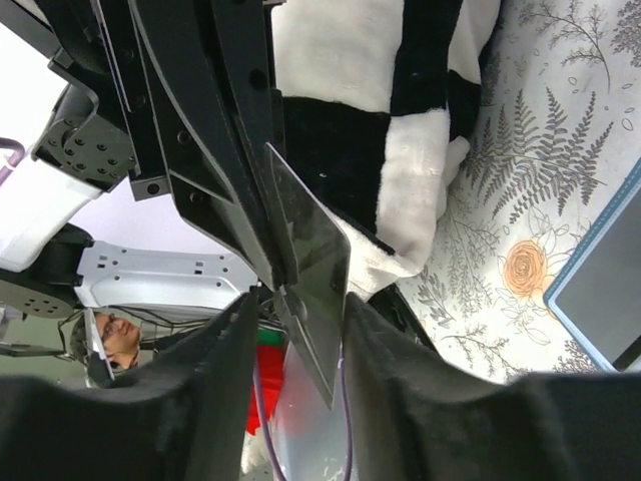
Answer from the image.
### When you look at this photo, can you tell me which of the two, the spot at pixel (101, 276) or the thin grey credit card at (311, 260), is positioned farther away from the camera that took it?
The spot at pixel (101, 276).

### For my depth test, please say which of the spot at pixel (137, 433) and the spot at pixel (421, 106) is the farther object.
The spot at pixel (421, 106).

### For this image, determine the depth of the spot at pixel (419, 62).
Roughly 31.8 cm.

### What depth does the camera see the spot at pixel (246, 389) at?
Roughly 12.4 cm.

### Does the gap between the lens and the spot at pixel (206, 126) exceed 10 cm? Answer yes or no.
Yes.

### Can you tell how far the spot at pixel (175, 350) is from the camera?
Roughly 9.2 cm.

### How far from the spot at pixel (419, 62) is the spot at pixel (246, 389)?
Roughly 27.6 cm.

